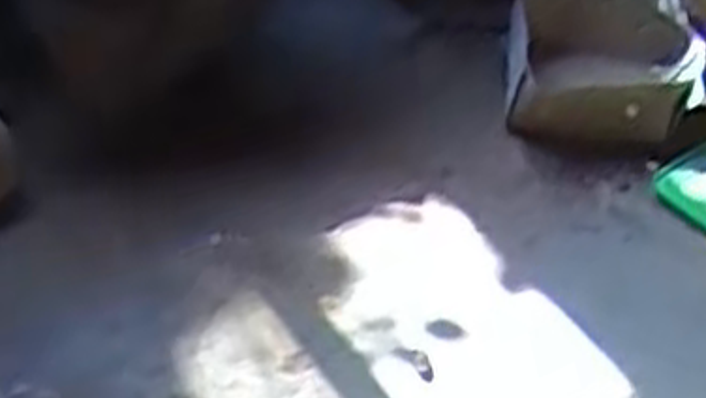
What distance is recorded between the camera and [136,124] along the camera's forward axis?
1281 millimetres

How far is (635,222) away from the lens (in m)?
1.24

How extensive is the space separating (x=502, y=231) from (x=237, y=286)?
0.23 metres

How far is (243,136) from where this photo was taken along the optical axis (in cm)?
130.5

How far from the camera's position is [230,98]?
1.30 meters

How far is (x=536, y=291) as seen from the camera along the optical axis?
44.95 inches

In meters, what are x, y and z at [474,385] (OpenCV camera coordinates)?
(0.091, 0.141, 1.072)

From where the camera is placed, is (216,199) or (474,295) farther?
(216,199)

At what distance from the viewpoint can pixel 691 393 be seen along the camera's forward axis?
1.06 meters

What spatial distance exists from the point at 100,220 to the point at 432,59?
36.2cm

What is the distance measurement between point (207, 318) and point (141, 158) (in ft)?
0.64

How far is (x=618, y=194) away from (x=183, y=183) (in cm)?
38.7

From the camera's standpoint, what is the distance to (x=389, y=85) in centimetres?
133.0

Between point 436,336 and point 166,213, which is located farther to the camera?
point 166,213

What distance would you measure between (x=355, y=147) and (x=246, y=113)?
0.339 feet

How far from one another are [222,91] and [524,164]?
0.926 ft

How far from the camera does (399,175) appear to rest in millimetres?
1260

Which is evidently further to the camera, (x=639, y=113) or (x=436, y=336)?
(x=639, y=113)

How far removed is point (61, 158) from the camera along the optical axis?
1.27 m

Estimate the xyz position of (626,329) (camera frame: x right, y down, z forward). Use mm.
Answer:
(215, 103, 1111)

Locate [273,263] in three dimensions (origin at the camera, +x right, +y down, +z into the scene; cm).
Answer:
(-6.5, 5.3, 118.6)
